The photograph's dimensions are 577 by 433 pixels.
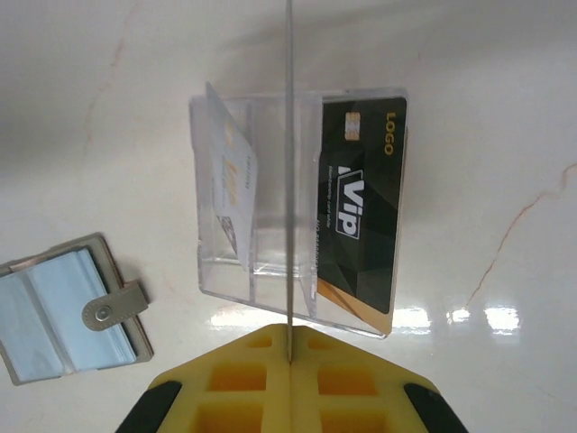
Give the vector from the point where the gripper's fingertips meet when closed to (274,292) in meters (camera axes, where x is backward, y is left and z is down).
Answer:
(-0.138, 0.009, 0.016)

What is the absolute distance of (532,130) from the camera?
0.565 feet

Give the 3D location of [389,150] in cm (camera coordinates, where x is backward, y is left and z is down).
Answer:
(-13.5, -3.9, -2.5)

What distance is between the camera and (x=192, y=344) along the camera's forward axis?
26.1 cm

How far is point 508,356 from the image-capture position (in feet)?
0.66

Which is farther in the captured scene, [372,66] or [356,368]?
[372,66]

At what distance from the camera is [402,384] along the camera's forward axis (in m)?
0.06

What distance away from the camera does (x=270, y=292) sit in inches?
9.17

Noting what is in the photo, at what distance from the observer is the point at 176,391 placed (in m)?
0.06

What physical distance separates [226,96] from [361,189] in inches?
4.37

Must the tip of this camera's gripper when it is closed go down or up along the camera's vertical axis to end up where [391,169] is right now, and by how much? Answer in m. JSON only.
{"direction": "up", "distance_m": 0.052}

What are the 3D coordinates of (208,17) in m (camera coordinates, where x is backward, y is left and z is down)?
(-0.204, 0.045, -0.115)

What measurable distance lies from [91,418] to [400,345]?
0.28 m

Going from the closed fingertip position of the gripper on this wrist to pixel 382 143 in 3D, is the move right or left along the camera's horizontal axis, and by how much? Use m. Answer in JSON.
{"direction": "right", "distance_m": 0.036}

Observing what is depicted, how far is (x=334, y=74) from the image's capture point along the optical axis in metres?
0.19

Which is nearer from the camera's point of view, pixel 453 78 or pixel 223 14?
pixel 453 78

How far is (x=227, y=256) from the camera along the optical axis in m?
0.24

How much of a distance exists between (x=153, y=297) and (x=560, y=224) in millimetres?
258

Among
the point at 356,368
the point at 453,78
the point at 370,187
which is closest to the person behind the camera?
the point at 356,368

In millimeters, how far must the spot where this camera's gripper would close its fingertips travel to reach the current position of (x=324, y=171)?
85

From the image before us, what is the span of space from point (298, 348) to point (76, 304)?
260mm

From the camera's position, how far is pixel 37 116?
254mm

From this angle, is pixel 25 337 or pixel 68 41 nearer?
pixel 68 41

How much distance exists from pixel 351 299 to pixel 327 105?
0.09 meters

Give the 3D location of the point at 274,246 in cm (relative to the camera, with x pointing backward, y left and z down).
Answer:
(-22.5, 0.8, 1.9)

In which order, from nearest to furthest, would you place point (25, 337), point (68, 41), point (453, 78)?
1. point (453, 78)
2. point (68, 41)
3. point (25, 337)

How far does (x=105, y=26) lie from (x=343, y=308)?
0.22 meters
